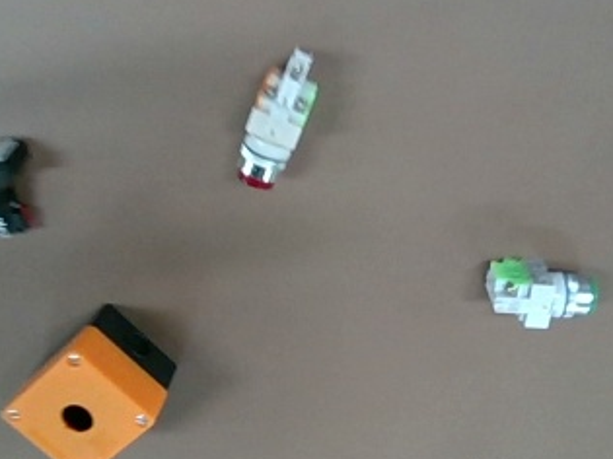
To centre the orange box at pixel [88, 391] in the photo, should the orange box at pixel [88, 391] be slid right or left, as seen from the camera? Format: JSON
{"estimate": "right"}
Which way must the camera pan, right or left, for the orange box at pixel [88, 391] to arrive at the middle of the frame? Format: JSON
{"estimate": "left"}
